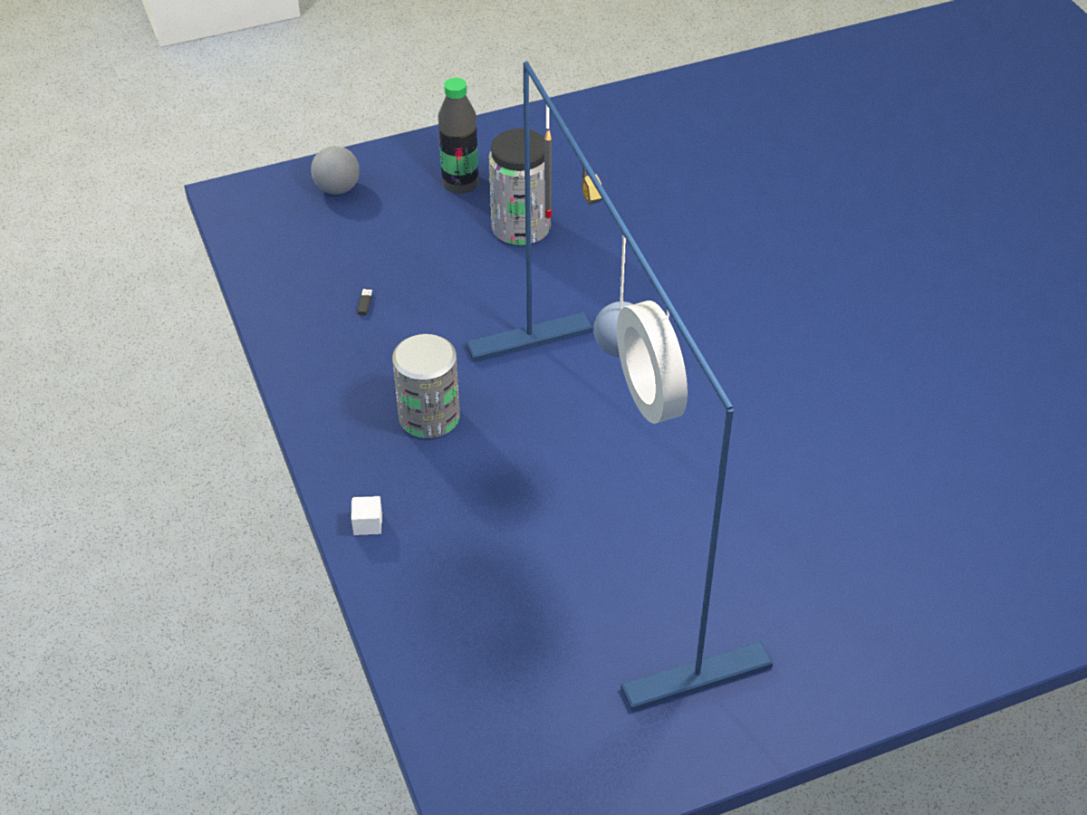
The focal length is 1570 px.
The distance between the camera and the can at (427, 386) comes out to 1.81 metres.
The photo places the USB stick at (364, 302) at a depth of 2.03 metres.
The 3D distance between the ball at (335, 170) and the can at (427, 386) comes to 0.47 metres.
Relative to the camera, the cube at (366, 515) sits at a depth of 1.76 metres.
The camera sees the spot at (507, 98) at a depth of 3.73 metres.
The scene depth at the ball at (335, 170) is 2.15 metres.
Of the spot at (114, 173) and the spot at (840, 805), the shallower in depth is the spot at (840, 805).
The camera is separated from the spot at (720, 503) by 1.43 metres.
